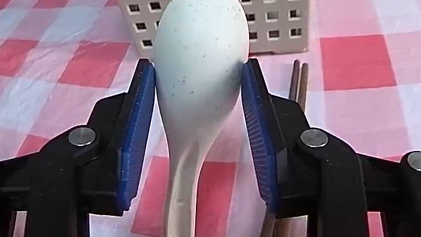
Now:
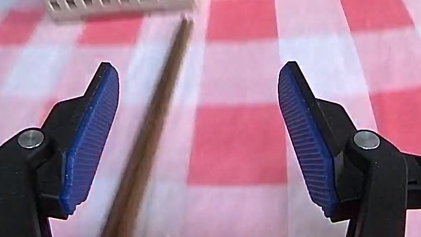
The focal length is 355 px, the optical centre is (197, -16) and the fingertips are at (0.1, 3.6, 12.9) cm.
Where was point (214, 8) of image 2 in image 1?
[325, 49]
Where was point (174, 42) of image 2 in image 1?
[291, 89]
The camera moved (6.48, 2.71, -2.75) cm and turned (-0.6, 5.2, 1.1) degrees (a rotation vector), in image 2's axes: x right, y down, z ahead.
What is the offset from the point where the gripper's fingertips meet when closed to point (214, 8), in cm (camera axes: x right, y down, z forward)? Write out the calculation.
Same point in image 1: (325, 49)
Lens distortion: too large to triangulate
Depth ≈ 30.5 cm
Right of the camera = (x - centre x) * depth / focal length = (214 - 197) * 30.5 / 355 = 1.5 cm
Down from the camera = (y - centre y) * depth / focal length = (8 - (-16)) * 30.5 / 355 = 2.1 cm
Offset = (right, down, depth) - fingertips = (1.5, 2.1, 30.5) - (0.1, 3.6, 12.9) = (1.4, -1.5, 17.6) cm
Between the fingers? no
